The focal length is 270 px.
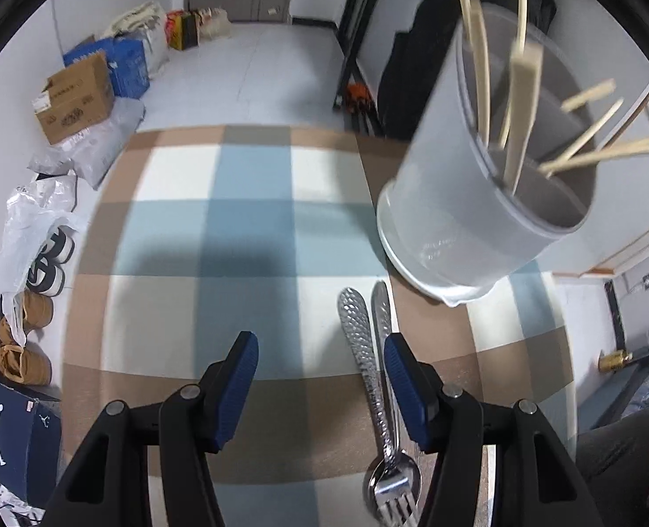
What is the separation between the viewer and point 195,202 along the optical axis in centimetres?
17.8

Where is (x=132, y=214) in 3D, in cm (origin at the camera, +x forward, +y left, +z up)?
(16.2, 14.2, 3.8)

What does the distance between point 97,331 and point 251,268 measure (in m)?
0.112

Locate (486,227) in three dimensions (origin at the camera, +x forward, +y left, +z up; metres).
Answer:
(0.110, -0.076, 0.017)

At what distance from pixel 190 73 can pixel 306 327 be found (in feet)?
4.633

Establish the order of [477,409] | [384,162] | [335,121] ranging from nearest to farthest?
1. [477,409]
2. [384,162]
3. [335,121]

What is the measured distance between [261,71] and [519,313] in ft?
4.496

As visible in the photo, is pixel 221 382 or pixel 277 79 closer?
pixel 221 382

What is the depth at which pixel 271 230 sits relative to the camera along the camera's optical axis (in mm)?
181

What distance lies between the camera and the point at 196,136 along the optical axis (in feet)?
0.682

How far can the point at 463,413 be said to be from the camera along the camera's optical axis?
0.202 feet

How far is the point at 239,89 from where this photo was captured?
932 millimetres

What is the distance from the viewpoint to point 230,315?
0.491 feet

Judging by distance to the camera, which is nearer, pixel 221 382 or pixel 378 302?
pixel 221 382

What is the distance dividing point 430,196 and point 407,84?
0.389 m

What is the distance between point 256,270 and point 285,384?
71mm

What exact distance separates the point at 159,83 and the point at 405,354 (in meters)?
1.438

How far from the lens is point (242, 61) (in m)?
1.069

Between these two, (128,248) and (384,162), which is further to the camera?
(384,162)

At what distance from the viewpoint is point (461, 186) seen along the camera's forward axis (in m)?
0.108

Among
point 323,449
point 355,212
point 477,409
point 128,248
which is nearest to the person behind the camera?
point 477,409

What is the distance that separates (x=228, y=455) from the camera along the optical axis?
0.113m

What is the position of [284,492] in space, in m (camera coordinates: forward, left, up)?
(0.109, 0.021, -0.126)
